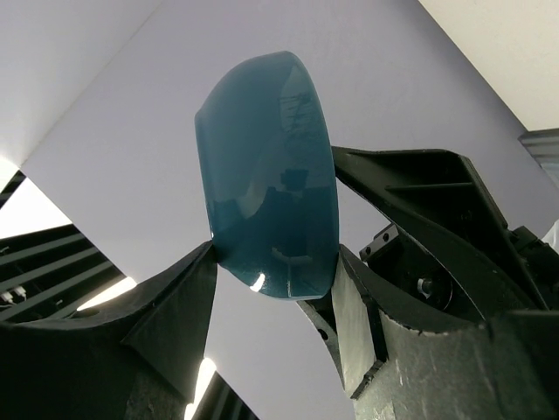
| range the blue bowl located at 266,175 to point 291,360 | 78.6 centimetres |
| point 36,90–point 83,78 distance | 9.8 centimetres |
| lens-to-blue bowl located at 266,175 distance | 11.7 centimetres |
